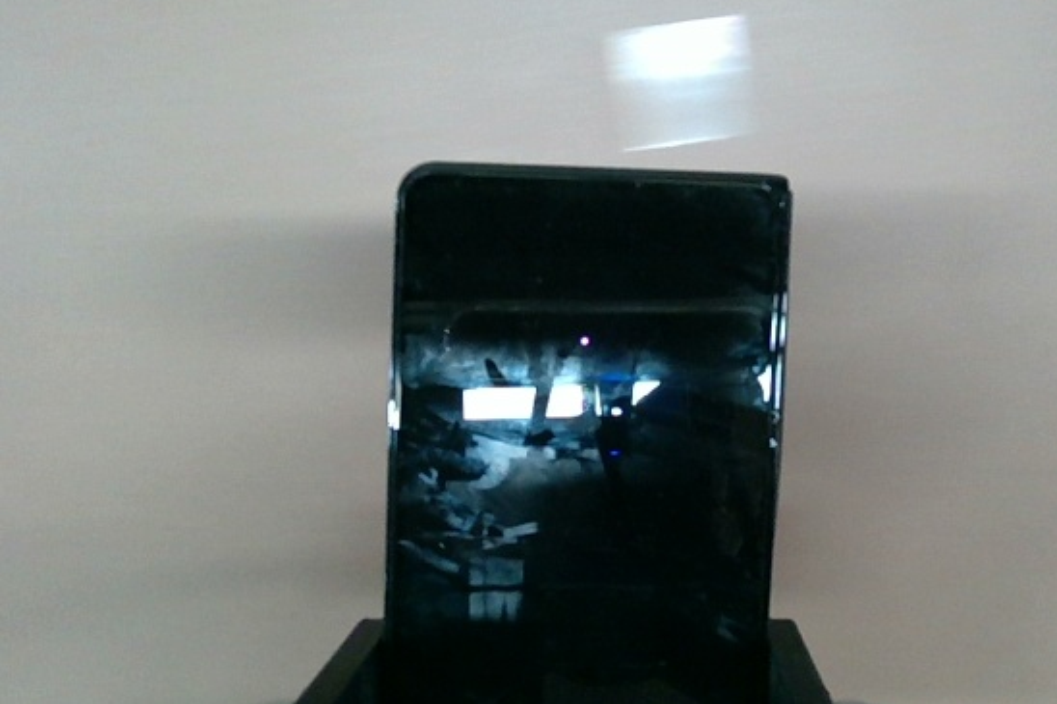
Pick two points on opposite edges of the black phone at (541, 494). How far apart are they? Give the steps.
Actual span ≈ 6.7 cm
Edge pixels: (388, 489), (774, 503)
Apparent span = sqrt((774 - 388)^2 + (503 - 489)^2) = 386 px
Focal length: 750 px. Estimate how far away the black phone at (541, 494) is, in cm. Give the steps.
Depth = focal length * actual span / apparent span = 750 * 6.7 / 386 = 13.0 cm
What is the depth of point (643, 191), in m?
0.127
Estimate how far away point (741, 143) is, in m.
0.194
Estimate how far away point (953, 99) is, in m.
0.191
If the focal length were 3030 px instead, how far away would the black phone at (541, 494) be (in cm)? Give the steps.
Depth = focal length * actual span / apparent span = 3030 * 6.7 / 386 = 52.6 cm
